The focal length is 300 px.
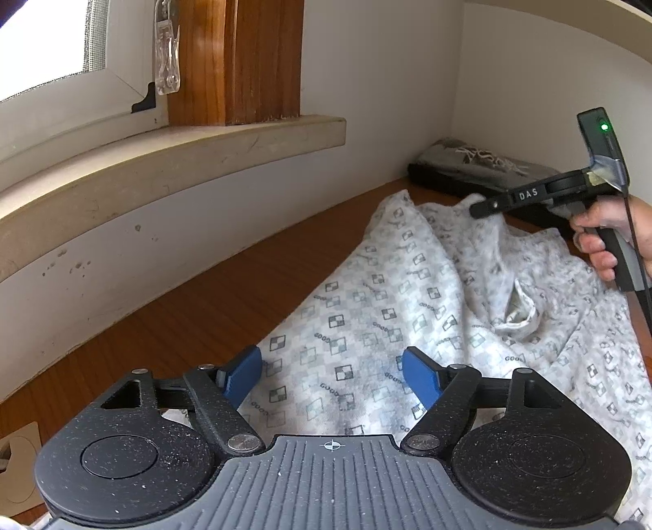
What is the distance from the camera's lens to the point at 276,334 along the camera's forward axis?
0.170m

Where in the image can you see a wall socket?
[16,456]

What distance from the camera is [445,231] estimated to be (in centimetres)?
27.9

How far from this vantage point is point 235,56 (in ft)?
0.550

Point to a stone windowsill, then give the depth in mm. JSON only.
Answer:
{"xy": [162, 162], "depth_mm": 140}

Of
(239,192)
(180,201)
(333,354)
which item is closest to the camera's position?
(333,354)

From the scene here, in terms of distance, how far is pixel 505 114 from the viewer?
0.568 meters

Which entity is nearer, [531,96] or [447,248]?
[447,248]

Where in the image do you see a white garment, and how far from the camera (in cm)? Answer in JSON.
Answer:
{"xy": [407, 294], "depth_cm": 19.9}

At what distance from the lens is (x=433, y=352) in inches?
6.31

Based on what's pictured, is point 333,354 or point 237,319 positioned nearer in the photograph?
point 333,354

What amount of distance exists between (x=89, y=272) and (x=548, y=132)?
0.833 metres

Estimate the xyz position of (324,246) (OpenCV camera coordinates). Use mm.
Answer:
(-8, -29, 282)

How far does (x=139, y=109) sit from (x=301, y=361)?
10.35 inches

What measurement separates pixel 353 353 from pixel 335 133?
7.68 inches

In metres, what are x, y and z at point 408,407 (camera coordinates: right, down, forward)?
(0.035, 0.061, 0.134)

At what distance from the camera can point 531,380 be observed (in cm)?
8.1

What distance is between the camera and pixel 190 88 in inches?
7.77

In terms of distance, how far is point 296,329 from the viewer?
172 millimetres

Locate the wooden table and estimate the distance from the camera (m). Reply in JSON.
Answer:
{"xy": [195, 301], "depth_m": 0.208}

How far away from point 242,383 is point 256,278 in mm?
131
